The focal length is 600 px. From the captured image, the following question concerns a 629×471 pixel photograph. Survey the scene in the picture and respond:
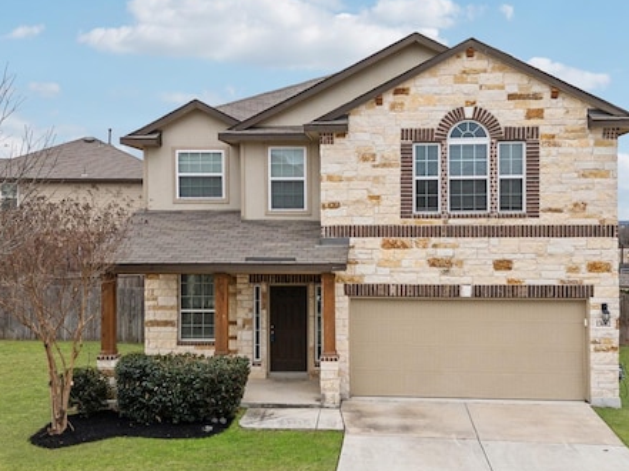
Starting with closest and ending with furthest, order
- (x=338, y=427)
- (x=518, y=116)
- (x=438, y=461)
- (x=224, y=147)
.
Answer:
(x=438, y=461) → (x=338, y=427) → (x=518, y=116) → (x=224, y=147)

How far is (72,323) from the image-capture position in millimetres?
19639

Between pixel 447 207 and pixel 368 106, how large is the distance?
2.58m

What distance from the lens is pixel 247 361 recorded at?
1140 cm

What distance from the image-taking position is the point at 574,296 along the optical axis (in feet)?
38.5

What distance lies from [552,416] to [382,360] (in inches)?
133

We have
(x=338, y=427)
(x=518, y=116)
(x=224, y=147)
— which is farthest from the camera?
(x=224, y=147)

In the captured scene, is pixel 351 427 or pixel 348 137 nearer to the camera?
pixel 351 427

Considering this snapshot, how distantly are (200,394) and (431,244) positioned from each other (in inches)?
210

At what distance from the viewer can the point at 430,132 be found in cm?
1207

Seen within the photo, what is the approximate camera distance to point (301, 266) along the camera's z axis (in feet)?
37.6

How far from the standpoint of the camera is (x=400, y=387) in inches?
481

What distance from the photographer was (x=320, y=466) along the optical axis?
8.19 metres

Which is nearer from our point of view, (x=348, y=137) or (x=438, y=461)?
(x=438, y=461)

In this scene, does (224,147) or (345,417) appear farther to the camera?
(224,147)

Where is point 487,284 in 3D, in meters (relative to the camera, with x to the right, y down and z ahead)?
(3.46, 0.99, 11.97)

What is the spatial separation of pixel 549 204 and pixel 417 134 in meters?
2.95

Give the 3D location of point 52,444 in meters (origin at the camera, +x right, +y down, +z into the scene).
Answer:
(-3.98, 3.17, 9.16)

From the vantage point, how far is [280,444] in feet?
30.0

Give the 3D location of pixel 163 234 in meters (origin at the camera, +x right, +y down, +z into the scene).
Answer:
(-3.27, -0.01, 13.21)

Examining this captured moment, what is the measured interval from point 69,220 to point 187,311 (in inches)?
141

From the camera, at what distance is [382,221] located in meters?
12.2

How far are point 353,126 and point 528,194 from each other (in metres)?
3.75
